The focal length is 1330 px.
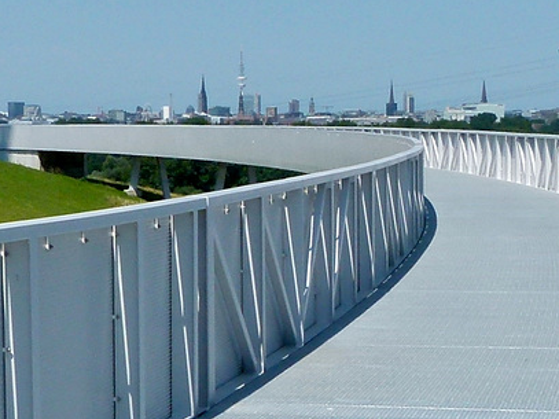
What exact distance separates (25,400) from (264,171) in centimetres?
4960

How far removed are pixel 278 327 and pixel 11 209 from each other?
29.6m

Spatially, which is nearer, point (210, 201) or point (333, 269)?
point (210, 201)

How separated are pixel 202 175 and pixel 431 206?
40.9 metres

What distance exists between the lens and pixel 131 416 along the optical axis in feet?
21.9

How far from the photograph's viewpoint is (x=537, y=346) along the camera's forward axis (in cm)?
949

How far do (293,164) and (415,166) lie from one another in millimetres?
22192

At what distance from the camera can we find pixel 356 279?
11.8 meters

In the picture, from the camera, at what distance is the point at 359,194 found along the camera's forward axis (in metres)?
12.2

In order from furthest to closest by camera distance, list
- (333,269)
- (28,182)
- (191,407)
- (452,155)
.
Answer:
1. (28,182)
2. (452,155)
3. (333,269)
4. (191,407)

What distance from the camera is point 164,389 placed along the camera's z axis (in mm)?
7176

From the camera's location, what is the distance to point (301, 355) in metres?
9.33

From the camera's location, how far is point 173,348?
7.29m

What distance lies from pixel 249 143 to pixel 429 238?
93.4 ft

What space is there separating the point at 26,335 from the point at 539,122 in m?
40.2

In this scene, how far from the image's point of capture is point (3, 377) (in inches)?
221

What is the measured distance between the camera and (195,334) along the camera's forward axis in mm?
7559

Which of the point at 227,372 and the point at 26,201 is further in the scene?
the point at 26,201

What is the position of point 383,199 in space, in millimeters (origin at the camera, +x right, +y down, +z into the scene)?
(1085, -100, 13849)

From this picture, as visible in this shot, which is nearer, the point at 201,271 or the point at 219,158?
the point at 201,271

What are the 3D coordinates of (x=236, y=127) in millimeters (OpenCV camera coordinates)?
(-1498, -2900, 46984)

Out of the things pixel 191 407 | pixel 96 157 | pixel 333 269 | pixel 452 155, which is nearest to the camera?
pixel 191 407

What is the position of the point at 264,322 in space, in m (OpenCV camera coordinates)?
(-0.10, 0.74, 8.79)
